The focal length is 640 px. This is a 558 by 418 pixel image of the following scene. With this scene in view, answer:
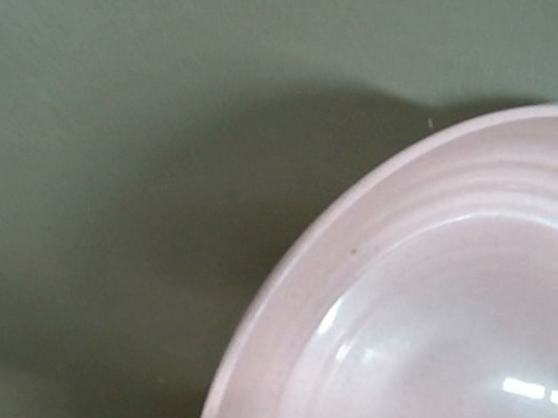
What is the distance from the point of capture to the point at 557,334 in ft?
0.61

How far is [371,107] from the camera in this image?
9.56 inches

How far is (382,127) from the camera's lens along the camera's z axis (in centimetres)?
24.4

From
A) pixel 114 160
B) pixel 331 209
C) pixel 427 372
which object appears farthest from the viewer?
pixel 114 160

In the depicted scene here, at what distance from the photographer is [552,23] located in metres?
0.25

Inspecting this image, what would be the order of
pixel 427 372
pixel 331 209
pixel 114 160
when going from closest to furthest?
pixel 331 209, pixel 427 372, pixel 114 160

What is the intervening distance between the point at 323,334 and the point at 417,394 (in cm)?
3.5

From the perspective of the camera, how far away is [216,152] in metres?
0.24

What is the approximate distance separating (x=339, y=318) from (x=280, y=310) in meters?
0.02

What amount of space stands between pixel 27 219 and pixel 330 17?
0.13m

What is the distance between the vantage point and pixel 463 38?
0.801 feet

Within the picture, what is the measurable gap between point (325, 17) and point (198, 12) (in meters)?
0.04

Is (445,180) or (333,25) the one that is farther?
(333,25)

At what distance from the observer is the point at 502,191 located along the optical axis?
172mm

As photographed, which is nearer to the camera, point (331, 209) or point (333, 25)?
point (331, 209)

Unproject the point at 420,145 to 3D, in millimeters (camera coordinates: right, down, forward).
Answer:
(34, -15, 159)

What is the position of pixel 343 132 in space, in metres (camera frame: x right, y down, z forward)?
(0.023, -0.027, 0.242)

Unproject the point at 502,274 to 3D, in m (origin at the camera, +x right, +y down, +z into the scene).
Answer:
(0.061, 0.018, 0.178)

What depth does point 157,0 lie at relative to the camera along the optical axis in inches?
8.88

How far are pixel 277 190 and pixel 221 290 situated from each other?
44 millimetres

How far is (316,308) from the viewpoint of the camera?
16.2 centimetres

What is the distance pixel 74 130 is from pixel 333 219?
0.12 metres

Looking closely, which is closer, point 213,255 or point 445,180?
point 445,180
